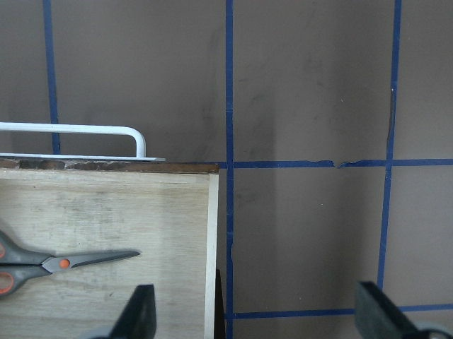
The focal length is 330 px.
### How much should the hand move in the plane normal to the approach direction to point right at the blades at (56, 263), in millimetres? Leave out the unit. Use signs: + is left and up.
[+197, -60]

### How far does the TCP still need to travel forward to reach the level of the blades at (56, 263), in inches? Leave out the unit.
7.4

